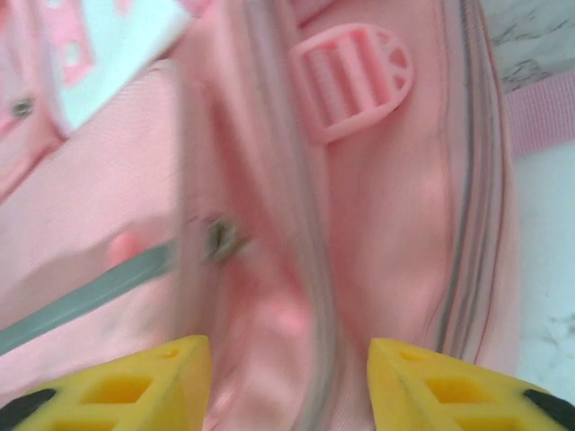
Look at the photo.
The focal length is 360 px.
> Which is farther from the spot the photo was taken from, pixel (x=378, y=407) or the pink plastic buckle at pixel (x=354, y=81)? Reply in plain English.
The pink plastic buckle at pixel (x=354, y=81), it's more distant.
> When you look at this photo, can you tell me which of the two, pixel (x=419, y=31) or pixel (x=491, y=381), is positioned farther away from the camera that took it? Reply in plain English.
Probably pixel (x=419, y=31).
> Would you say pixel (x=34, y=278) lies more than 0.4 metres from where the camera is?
no
